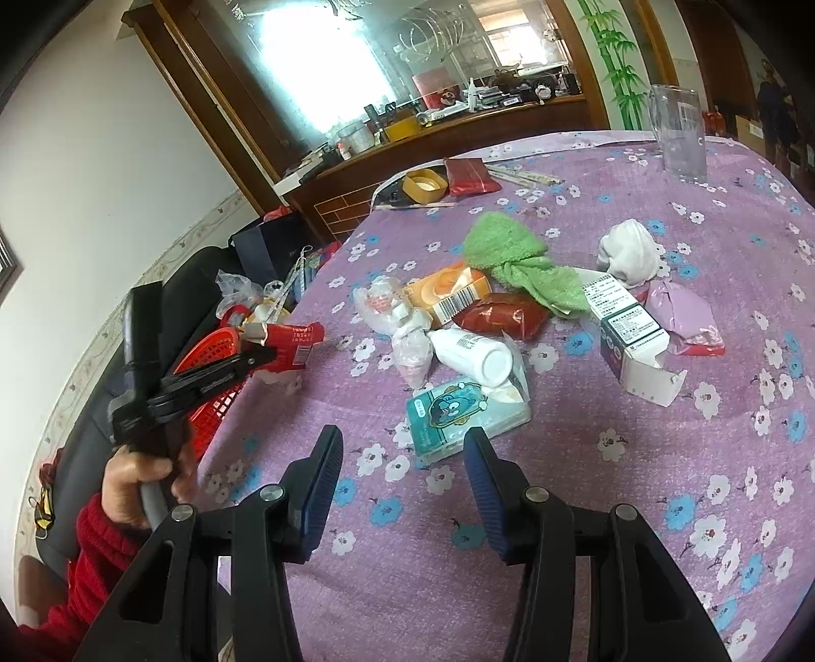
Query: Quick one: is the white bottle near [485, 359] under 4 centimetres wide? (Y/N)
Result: Y
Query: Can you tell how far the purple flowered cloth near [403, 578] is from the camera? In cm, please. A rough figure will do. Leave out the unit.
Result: 15
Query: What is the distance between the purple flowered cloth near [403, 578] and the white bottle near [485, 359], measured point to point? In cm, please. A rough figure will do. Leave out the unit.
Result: 14
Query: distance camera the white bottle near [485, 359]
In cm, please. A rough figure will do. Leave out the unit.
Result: 18
